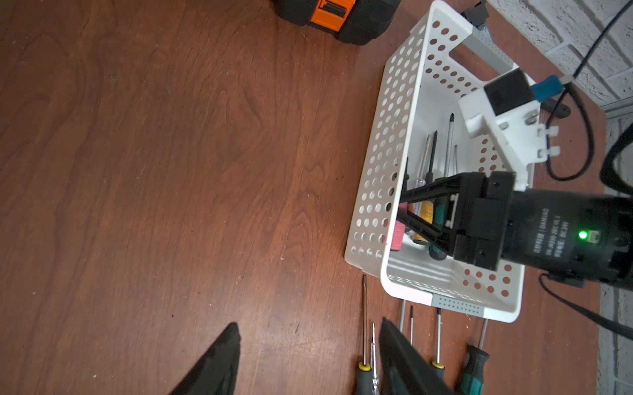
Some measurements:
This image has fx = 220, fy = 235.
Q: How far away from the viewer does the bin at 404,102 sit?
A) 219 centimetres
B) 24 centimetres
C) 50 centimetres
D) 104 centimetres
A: B)
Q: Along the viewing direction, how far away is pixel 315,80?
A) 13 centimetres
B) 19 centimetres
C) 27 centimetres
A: C)
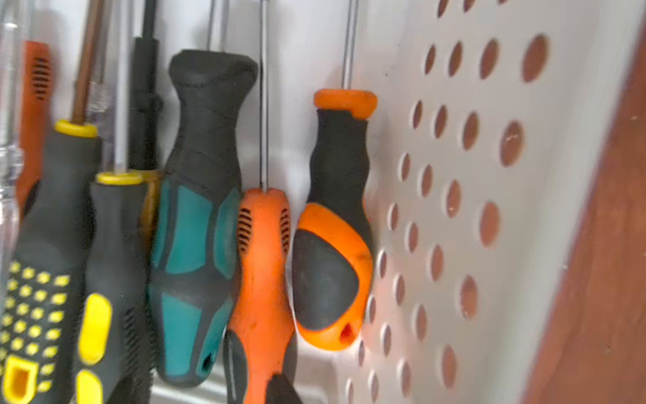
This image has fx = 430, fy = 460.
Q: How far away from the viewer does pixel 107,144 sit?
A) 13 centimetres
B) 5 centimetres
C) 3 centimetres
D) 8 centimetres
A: A)
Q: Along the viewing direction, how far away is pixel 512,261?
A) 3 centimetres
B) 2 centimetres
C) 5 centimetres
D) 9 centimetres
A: D)
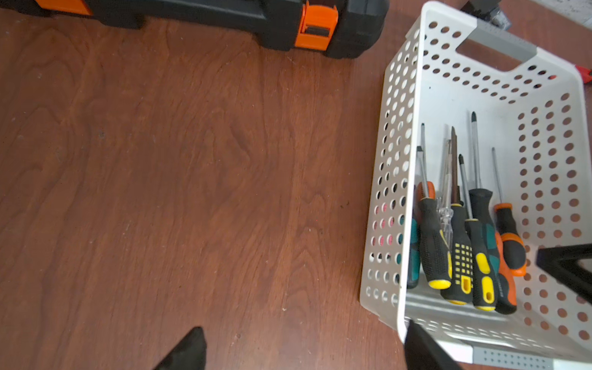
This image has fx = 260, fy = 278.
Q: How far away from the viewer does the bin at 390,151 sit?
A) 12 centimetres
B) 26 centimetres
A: B)
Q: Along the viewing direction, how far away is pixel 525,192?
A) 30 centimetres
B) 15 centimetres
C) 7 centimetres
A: A)
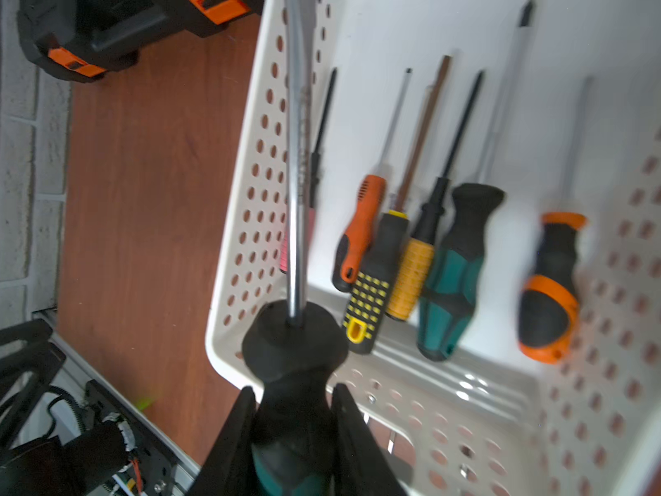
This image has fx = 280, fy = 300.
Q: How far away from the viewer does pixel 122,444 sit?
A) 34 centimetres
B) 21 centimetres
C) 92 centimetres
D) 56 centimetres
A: A)
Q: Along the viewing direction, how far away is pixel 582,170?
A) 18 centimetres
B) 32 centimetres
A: A)
